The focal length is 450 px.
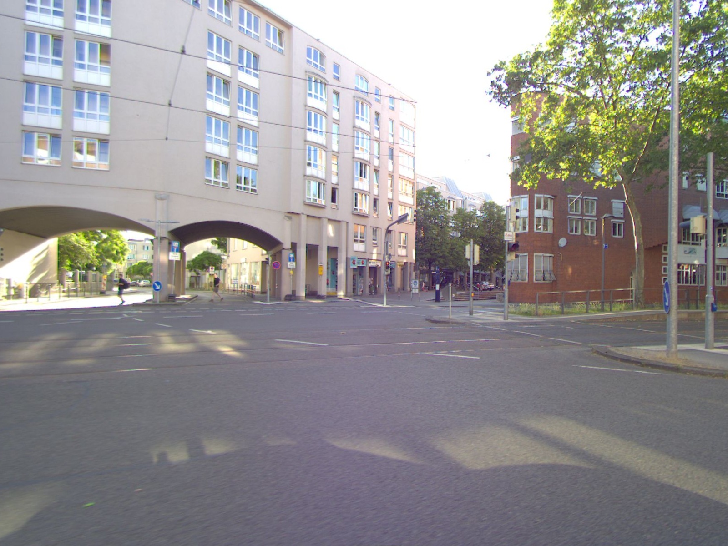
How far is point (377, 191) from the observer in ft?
143

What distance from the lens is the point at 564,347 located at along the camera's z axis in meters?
9.35

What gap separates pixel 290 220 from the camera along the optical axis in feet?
117

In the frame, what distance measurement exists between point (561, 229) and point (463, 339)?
31.8 m

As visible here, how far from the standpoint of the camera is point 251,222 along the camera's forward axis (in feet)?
108

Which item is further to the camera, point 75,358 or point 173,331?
point 173,331

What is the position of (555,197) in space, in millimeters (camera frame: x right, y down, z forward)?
(16786, -6342, 38254)

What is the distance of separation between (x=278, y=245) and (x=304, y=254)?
22.0ft

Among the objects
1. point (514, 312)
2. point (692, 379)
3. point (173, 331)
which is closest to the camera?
point (692, 379)

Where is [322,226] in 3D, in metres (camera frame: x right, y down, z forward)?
(-3.42, -3.71, 37.83)

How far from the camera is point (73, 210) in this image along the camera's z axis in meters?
30.7

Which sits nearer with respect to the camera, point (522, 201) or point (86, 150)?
point (86, 150)

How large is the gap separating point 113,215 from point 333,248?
17339 millimetres

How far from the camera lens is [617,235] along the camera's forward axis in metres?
40.3

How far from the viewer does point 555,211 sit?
38200 mm

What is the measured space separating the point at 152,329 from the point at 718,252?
5265cm

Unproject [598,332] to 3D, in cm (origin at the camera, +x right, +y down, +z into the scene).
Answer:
(679, 166, 1257)

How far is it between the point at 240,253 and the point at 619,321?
46.7 meters

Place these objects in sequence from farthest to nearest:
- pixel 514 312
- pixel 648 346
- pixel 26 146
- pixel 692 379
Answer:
pixel 26 146
pixel 514 312
pixel 648 346
pixel 692 379

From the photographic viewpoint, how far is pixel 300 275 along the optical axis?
1416 inches

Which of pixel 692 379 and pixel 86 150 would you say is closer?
pixel 692 379

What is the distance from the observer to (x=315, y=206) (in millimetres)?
37221

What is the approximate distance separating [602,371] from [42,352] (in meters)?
9.60
